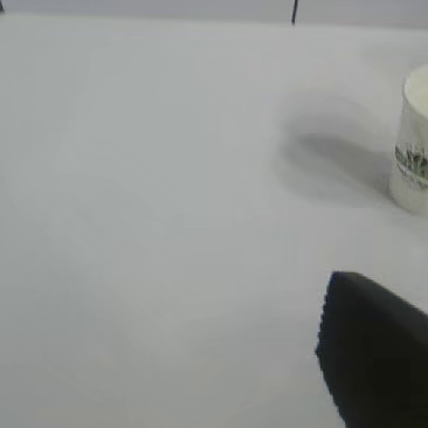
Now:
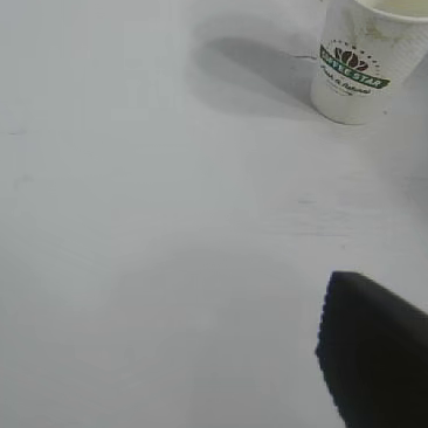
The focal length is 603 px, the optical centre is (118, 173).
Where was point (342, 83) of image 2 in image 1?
[415, 180]
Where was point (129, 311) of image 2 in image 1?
[211, 364]
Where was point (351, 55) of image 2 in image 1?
[421, 158]
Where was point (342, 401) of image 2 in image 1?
on the gripper
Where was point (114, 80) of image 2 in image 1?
[210, 166]
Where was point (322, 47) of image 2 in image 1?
[396, 148]
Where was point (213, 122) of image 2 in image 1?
[296, 207]
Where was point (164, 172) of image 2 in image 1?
[249, 248]
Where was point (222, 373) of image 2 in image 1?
[290, 427]
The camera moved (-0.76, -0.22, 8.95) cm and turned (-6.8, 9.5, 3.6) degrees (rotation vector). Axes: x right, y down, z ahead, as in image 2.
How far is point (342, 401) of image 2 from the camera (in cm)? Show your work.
Match in image 1: it moves with the camera, so can't triangulate
Estimated depth ≈ 11.6 cm
